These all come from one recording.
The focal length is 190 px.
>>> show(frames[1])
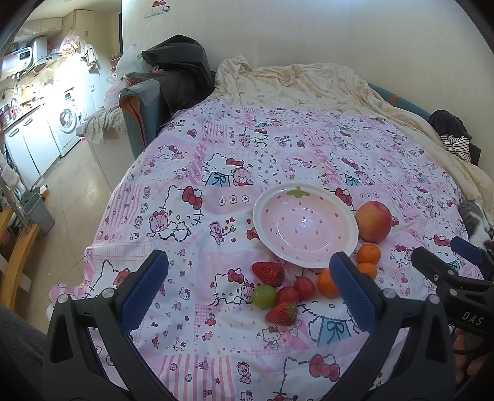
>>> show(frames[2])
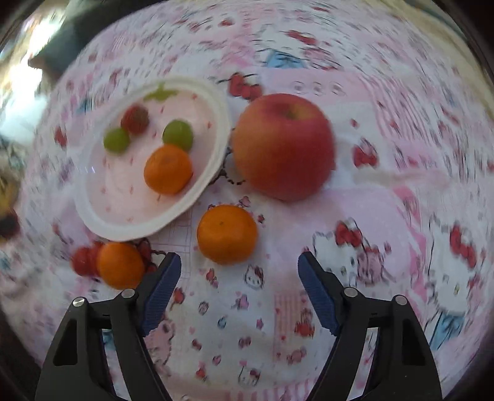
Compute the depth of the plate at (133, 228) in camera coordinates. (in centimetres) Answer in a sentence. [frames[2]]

The depth is 14.5cm.

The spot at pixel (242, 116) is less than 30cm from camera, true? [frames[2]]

Yes

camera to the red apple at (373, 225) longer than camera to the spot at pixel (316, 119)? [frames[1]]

No

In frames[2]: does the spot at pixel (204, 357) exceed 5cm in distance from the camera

Yes

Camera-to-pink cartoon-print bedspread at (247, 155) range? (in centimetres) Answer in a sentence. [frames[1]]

The pink cartoon-print bedspread at (247, 155) sits about 49.6cm away.

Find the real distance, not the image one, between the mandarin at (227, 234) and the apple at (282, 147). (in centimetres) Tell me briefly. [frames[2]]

Close to 6.5cm.

